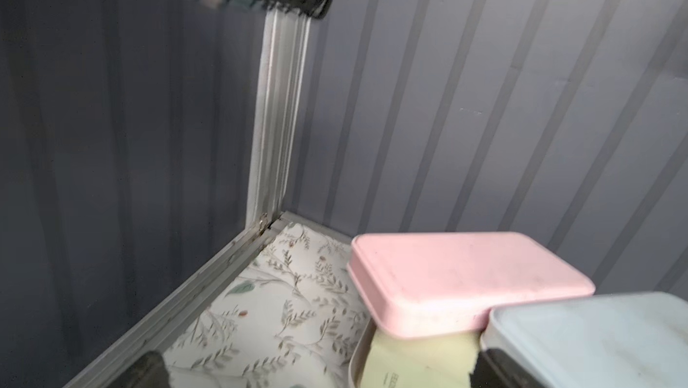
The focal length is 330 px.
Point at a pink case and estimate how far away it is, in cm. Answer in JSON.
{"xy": [431, 281], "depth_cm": 23.1}
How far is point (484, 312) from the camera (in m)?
0.221
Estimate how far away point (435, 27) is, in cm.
37.9
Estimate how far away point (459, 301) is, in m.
0.219
